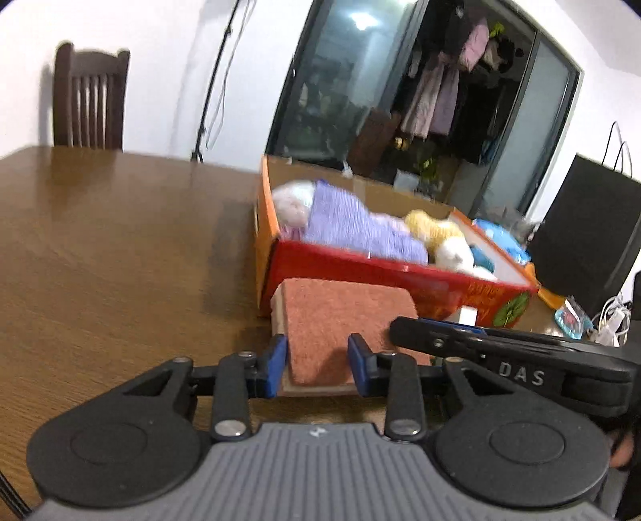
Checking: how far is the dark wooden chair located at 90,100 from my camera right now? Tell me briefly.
Looks like 527mm.

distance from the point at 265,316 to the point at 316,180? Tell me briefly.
That's roughly 238mm.

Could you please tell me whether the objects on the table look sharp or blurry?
Fairly sharp and clear.

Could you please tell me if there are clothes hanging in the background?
Yes, clothes are hanging in the open wardrobe.

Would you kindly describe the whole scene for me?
A black gripper reaches over a brown wooden table toward a reddish-brown block with a pale layer along its side. Behind the block is an open red and orange box holding soft-looking items in purple, yellow, white and blue. In the background are a wooden chair, white walls and a wardrobe with sliding doors and hanging clothes.

